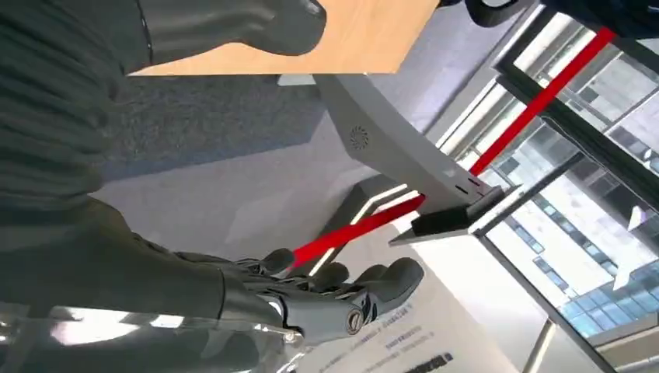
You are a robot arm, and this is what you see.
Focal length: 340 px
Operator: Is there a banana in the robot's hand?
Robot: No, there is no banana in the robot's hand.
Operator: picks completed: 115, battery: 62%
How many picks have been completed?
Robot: 115 picks have been completed.
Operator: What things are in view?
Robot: robot hand, red strip, wooden board, grey metal piece, windows, printed white surface, floor
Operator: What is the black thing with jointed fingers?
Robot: a robot hand
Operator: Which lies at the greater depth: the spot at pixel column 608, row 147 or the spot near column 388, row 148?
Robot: spot at pixel column 608, row 147
